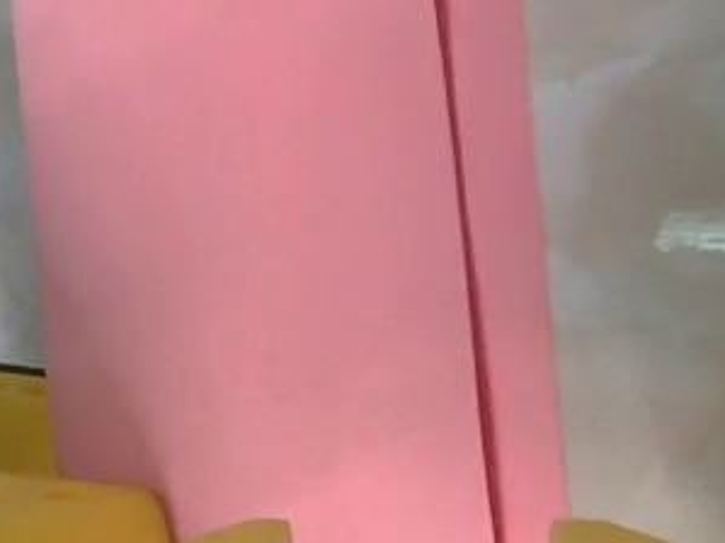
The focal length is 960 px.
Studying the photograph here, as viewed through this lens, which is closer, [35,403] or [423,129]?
[423,129]

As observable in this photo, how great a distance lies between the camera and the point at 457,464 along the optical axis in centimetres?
12.5

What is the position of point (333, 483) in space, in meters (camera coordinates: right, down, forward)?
(-0.004, 0.028, 0.130)

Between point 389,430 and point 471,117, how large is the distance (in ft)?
0.14

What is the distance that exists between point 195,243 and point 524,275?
0.158ft

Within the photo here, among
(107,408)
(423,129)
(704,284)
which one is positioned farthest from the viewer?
(107,408)

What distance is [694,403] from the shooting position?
0.10 m

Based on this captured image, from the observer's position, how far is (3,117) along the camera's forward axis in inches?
9.27

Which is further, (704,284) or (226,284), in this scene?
(226,284)

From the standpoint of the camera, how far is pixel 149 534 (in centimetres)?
13.2

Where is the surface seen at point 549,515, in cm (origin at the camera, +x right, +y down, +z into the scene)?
(2.3, 3.0, 11.8)

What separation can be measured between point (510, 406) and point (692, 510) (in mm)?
26

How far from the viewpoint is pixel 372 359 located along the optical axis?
5.00 inches

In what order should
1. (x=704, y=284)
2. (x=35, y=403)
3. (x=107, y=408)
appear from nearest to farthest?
(x=704, y=284) < (x=107, y=408) < (x=35, y=403)

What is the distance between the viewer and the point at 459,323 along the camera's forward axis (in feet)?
0.40

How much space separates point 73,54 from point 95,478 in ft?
0.21

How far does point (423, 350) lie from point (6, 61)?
6.05 inches

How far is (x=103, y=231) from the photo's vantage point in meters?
0.14

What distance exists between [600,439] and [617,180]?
0.03 m

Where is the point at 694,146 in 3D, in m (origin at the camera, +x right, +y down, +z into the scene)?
(0.035, -0.013, 0.098)

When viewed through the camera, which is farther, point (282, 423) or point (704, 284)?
point (282, 423)

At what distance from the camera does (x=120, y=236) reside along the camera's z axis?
143 millimetres

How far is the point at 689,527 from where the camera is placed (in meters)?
0.10
